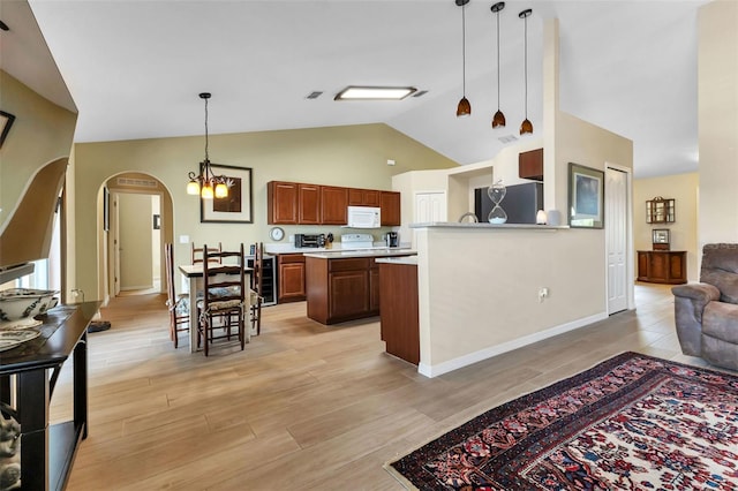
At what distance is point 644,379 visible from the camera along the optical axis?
2578 millimetres

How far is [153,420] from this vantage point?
2092mm

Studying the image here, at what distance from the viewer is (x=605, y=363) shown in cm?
290

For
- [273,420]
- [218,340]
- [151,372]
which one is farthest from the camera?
[218,340]

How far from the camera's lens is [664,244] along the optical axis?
26.0 ft

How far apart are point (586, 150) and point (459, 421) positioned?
394 cm

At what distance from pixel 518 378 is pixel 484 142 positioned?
5.80m

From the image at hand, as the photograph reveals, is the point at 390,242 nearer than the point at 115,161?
No

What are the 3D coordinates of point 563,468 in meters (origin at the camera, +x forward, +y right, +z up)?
(1.61, 0.92, -1.05)

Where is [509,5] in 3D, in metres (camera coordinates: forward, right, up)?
(3.58, 1.47, 2.52)

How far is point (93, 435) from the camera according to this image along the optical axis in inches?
76.0

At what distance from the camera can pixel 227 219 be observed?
565 cm

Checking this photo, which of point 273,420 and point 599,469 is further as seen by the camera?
point 273,420

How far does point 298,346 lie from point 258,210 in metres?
3.20

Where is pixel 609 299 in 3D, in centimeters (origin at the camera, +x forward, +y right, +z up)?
(469, 330, -74)

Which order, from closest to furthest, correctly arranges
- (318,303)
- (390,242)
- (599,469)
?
1. (599,469)
2. (318,303)
3. (390,242)

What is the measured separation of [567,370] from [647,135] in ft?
18.7

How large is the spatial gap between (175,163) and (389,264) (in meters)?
4.08

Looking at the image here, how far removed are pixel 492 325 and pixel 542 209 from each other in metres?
2.18

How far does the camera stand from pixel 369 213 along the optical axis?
7.04m

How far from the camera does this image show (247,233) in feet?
19.2

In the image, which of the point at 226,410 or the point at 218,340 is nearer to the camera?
the point at 226,410

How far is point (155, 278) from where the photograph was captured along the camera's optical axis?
891 cm
